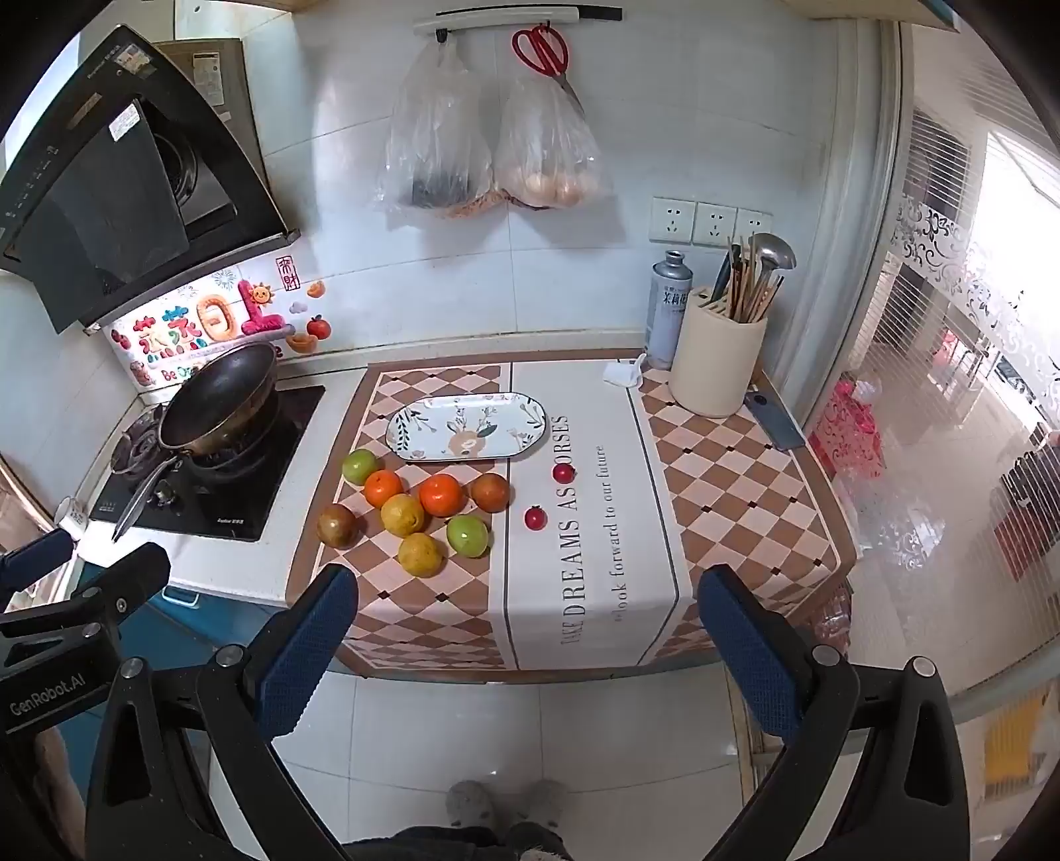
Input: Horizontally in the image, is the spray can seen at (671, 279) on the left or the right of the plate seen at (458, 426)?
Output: right
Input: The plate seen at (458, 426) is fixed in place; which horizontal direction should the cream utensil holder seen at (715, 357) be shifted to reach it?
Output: left
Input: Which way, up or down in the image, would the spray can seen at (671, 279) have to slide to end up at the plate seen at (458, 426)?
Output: down
